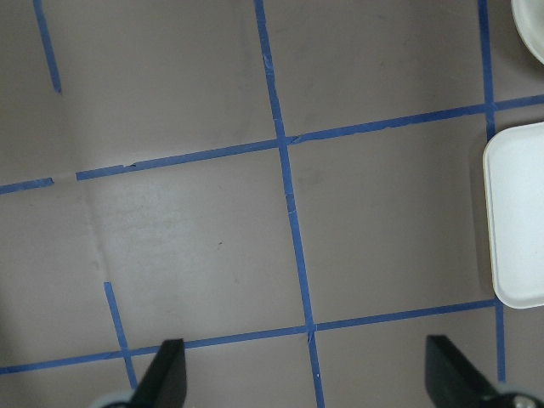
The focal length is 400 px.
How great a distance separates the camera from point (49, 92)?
1.491ft

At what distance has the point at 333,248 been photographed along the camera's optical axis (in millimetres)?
484

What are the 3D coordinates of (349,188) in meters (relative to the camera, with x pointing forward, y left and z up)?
(0.468, -0.090, 0.019)

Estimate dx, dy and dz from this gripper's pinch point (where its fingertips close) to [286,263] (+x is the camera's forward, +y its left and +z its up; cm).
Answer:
(33.0, -0.3, -1.6)

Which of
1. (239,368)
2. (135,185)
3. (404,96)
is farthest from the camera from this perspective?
(239,368)

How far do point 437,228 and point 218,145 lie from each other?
278 millimetres

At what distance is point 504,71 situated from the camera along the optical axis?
0.435 meters

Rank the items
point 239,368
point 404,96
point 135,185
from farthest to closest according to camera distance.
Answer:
point 239,368, point 135,185, point 404,96

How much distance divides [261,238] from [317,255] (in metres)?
0.072

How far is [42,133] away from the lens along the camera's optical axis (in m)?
0.465

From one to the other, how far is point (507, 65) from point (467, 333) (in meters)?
0.326

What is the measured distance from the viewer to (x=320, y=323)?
506mm

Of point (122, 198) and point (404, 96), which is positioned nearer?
point (404, 96)

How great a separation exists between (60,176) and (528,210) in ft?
1.829

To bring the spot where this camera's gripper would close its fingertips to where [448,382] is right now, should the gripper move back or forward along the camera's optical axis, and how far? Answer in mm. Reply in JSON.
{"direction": "back", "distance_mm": 35}

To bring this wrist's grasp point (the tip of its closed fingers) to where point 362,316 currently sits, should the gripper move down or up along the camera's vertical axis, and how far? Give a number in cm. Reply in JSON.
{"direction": "down", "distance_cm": 8.5}

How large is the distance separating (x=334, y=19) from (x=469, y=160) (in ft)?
0.725

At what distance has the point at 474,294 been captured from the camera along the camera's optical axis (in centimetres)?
49.1

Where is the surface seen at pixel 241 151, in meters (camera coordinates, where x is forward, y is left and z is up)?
(0.463, 0.037, 0.061)

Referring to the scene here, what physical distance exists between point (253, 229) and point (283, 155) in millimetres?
97

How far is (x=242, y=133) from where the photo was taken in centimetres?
45.9

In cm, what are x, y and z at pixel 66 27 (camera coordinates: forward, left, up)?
(44.0, 23.1, 19.7)

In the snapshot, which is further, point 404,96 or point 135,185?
point 135,185

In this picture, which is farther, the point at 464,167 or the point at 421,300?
the point at 421,300

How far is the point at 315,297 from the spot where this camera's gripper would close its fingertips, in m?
0.346

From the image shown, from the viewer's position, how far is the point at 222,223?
0.482 metres

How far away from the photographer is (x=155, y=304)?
507 millimetres
